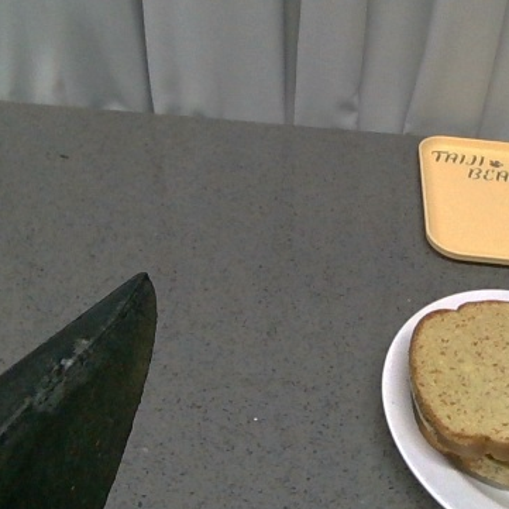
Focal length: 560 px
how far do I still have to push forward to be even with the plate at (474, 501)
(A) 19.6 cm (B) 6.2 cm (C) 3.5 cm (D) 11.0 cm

D

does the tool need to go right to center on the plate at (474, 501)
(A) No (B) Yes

B

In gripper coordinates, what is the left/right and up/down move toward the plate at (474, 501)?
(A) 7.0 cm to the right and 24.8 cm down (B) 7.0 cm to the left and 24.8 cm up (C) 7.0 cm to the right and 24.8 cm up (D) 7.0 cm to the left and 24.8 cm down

A

